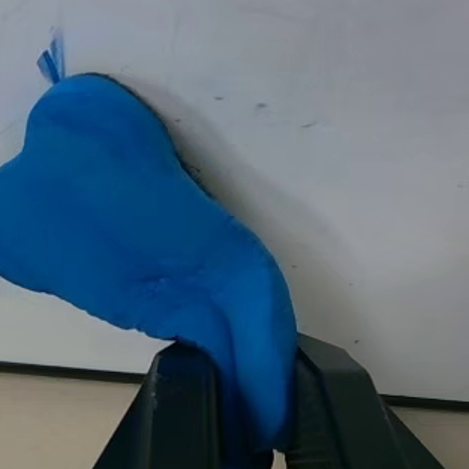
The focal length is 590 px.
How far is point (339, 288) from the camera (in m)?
0.126
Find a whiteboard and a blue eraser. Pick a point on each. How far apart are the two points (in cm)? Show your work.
Whiteboard: pixel (423, 107), depth ≈ 9.6 cm
Blue eraser: pixel (93, 219), depth ≈ 9.5 cm
Gap in the image plane ≈ 5.7 cm
Depth gap = 9.6 - 9.5 = 0.1 cm
Straight-line distance = sqrt(gap in the image plane^2 + depth gap^2) = sqrt(5.7^2 + 0.1^2) = 5.7 cm
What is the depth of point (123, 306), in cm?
9.7
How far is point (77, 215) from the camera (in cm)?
9.5
